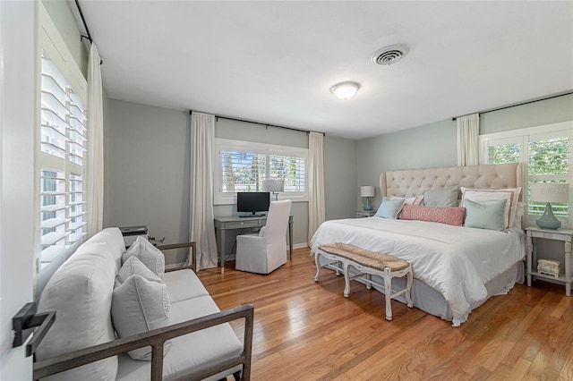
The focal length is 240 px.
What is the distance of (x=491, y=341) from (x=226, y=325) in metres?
2.13

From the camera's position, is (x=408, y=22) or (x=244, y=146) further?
(x=244, y=146)

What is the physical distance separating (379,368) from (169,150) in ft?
12.2

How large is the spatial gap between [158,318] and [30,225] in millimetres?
753

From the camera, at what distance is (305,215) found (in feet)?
16.8

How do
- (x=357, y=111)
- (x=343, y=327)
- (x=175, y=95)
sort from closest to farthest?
(x=343, y=327), (x=175, y=95), (x=357, y=111)

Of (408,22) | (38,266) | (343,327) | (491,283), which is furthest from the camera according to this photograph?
(491,283)

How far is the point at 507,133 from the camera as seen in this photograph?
138 inches

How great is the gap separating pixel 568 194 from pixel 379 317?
2.71m

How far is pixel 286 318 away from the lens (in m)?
2.30

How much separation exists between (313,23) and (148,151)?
296 centimetres

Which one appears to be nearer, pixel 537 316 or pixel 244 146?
pixel 537 316

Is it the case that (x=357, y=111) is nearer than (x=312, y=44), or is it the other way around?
(x=312, y=44)

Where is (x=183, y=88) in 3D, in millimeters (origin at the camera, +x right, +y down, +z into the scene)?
(-1283, -1272, 2945)

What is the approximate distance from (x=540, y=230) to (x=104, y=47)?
5.16m

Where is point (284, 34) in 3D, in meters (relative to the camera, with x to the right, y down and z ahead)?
(-0.02, -1.26, 1.92)

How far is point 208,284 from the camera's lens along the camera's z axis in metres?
3.13

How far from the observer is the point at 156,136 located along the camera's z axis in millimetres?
3617

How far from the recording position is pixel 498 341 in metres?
1.93

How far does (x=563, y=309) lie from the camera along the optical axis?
7.95 feet

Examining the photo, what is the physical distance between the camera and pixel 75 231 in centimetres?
171

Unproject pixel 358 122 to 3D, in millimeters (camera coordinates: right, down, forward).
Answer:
(1331, -1265, 4383)

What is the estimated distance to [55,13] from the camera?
4.54ft
